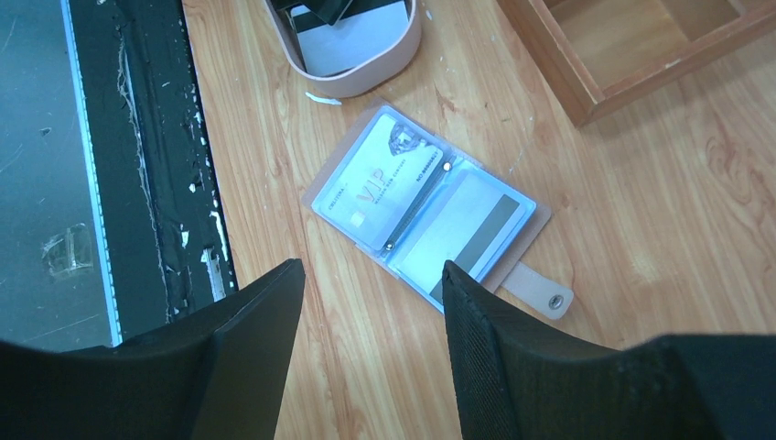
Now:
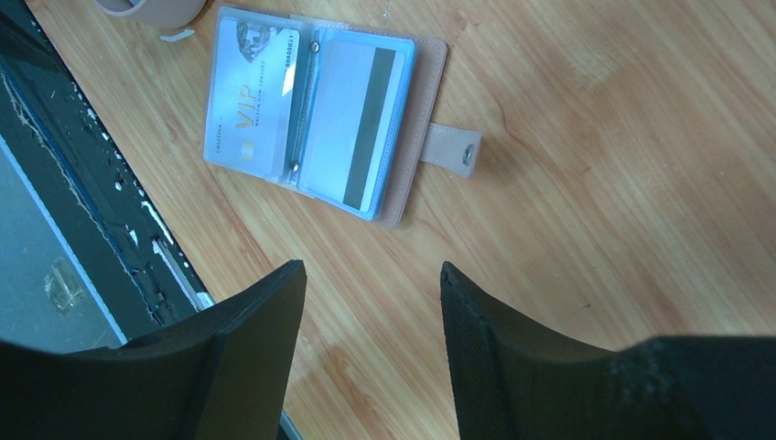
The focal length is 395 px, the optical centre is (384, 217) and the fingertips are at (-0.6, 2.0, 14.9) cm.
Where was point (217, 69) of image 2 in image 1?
[361, 147]
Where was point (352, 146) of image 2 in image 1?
[456, 254]
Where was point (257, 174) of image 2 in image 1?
[354, 239]
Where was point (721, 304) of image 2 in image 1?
out of view
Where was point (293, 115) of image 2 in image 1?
[409, 209]
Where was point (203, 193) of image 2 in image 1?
[284, 230]
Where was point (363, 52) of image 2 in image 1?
[492, 192]
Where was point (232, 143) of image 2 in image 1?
[347, 207]
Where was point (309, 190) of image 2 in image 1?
[399, 271]
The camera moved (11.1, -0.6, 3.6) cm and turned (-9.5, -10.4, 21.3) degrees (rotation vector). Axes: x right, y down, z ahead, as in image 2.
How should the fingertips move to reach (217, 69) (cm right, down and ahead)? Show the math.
In image 1: (361, 147)
Lens distortion: small
Corrected for the turn = (361, 147) rotated by (9.5, 10.4, -21.3) degrees = (395, 79)
Disparity in x = 395 - 217 = 178 px
Pixels from centre = 395 - 384 = 11 px
Depth = (focal length · move right - pixels from centre · move ahead) / disparity = (395 · 11.1 - 11 · 3.6) / 178 = (4384.5 - 39.6) / 178 = 4344.9 / 178 = 24.4 cm
Right of the camera ≈ -10.4 cm
Down from the camera ≈ -9.3 cm
From the fingertips = (right, down, depth) - fingertips = (-10.4, -9.3, 24.4) - (-0.6, 2.0, 14.9) = (-9.8, -11.3, 9.5) cm
If I closed now, would that point be between the fingertips? no
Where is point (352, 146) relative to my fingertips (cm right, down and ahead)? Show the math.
In image 1: (456, 254)
Lens distortion: small
Corrected for the turn = (456, 254) rotated by (9.5, 10.4, -21.3) degrees = (529, 146)
Disparity in x = 529 - 352 = 177 px
Pixels from centre = 529 - 384 = 145 px
Depth = (focal length · move right - pixels from centre · move ahead) / disparity = (395 · 11.1 - 145 · 3.6) / 177 = (4384.5 - 522) / 177 = 3862.5 / 177 = 21.8 cm
Right of the camera = (x - centre x) · depth / focal length = (352 - 384) · 21.8 / 395 = -1.8 cm
Down from the camera = (y - centre y) · depth / focal length = (146 - 217) · 21.8 / 395 = -3.9 cm
From the fingertips = (right, down, depth) - fingertips = (-1.8, -3.9, 21.8) - (-0.6, 2.0, 14.9) = (-1.2, -5.9, 6.9) cm
If I closed now, would that point be between the fingertips? no
